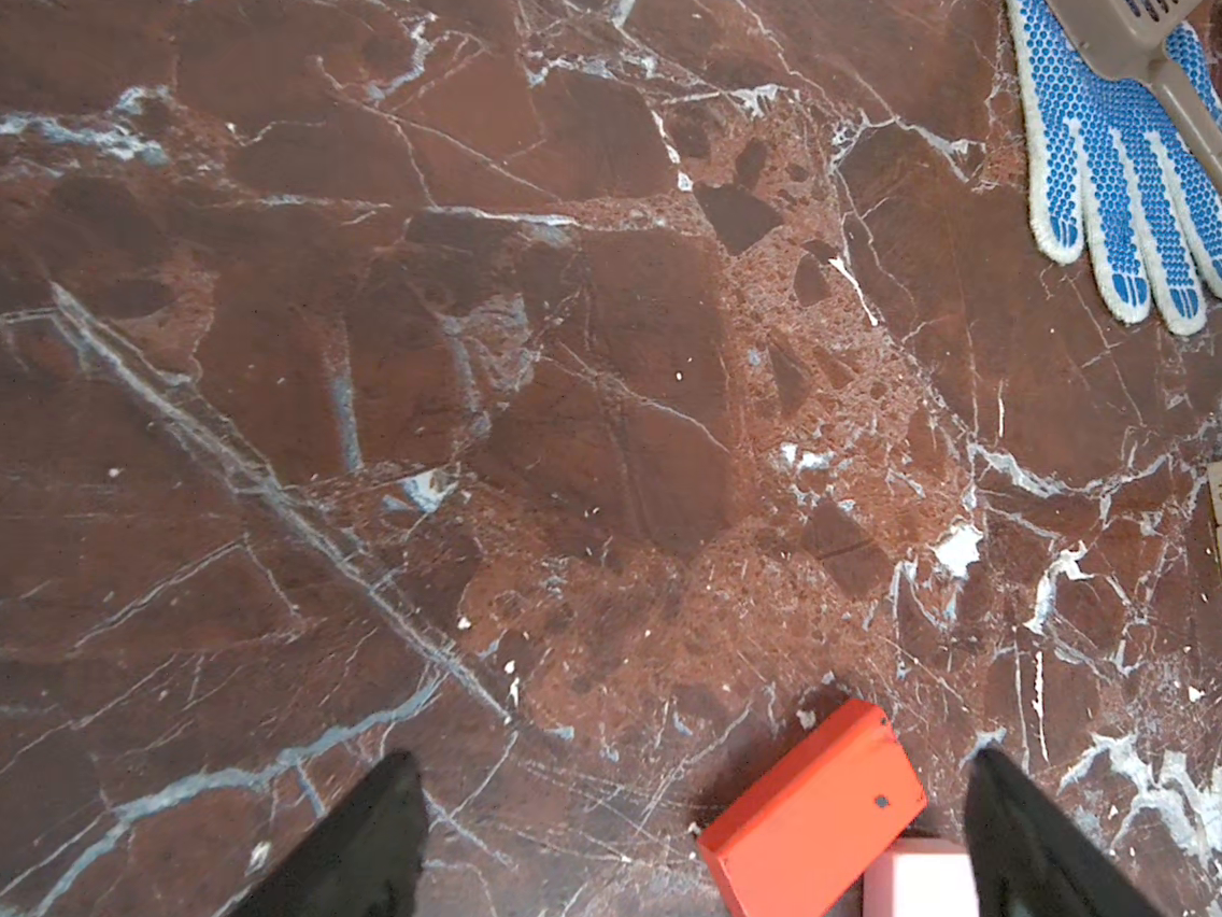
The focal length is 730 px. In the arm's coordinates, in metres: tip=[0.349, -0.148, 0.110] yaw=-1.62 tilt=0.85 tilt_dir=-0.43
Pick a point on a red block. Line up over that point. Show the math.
Red block: pixel (832, 805)
Spot straight below the gripper: (531, 712)
Error right in the picture ≈ 0.078 m
Error up in the picture ≈ -0.024 m
Picture right, in the arm's axes = (cos(yaw), sin(yaw)) = (cos(-1.62), sin(-1.62)) = (-0.049, -0.999)
Picture up, in the arm's axes = (-sin(yaw), cos(yaw)) = (0.999, -0.049)
Move = error right × picture right + error up × picture up = 0.078 × (-0.049, -0.999) + (-0.024) × (0.999, -0.049) = (-0.028, -0.077) m
Target = tip + move = (0.349, -0.148) + (-0.028, -0.077) = (0.321, -0.225) m
Distance to move = √((-0.028)² + (-0.077)²) = 0.082 m
Lined up already (within 0.02 m)? 0.082 ≥ 0.02, so no
